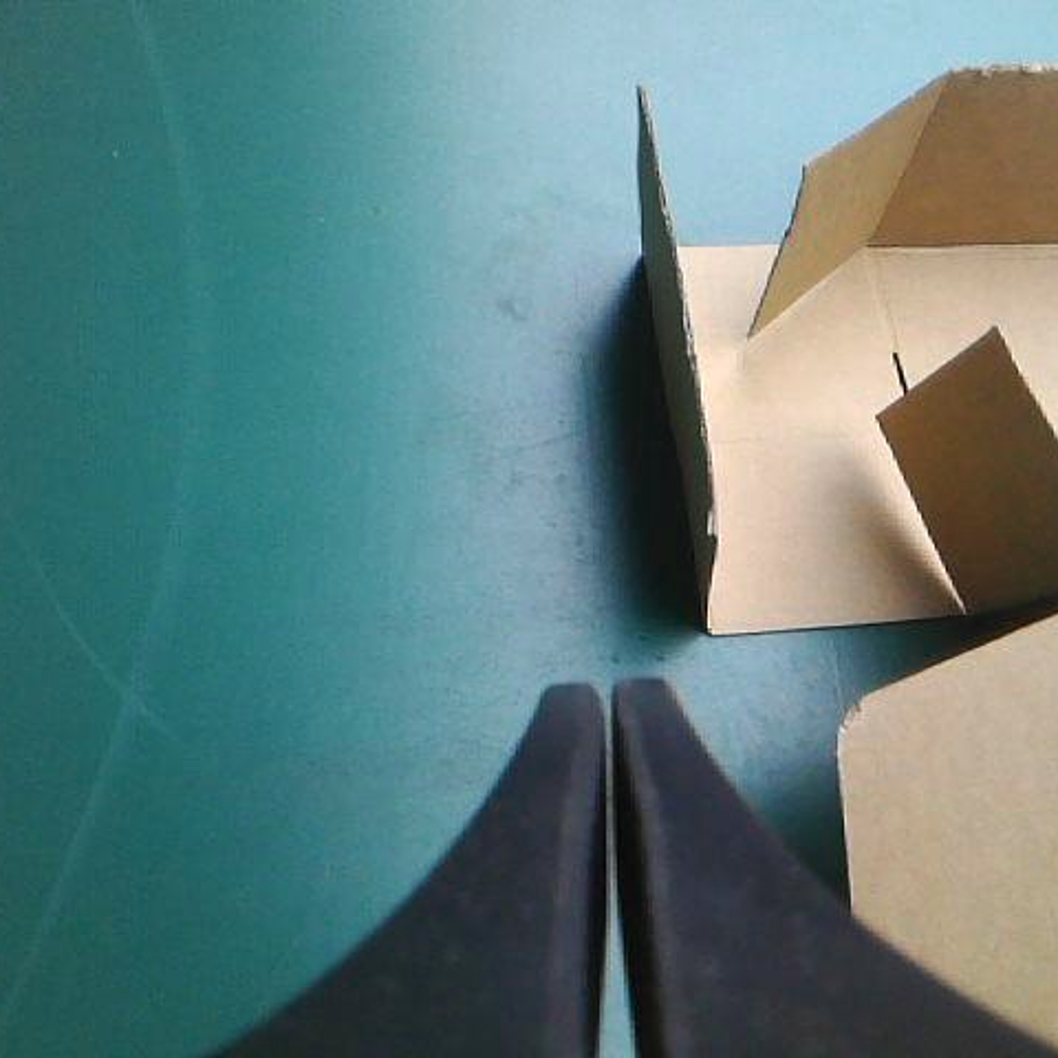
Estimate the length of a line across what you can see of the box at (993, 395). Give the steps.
Actual size ≈ 19.8 cm
Edges: (970, 72), (1008, 604)
Apparent size = sqrt((1008 - 970)^2 + (604 - 72)^2) = 533 px
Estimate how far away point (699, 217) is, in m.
0.489
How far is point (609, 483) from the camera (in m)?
0.431
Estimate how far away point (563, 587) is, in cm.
41.1
